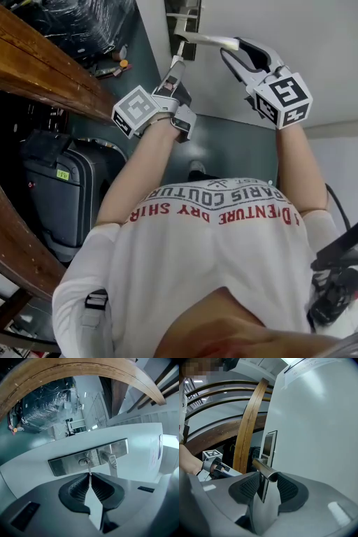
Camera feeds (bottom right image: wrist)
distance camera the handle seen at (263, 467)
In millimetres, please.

Approx. 123 mm.

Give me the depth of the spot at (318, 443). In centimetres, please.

Approx. 7.8 cm.

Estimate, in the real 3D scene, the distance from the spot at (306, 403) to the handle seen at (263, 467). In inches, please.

Approx. 8.1 in.

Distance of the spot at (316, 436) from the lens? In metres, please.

Approx. 0.082 m.

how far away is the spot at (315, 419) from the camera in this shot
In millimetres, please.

Approx. 83 mm.

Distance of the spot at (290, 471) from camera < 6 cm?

No.

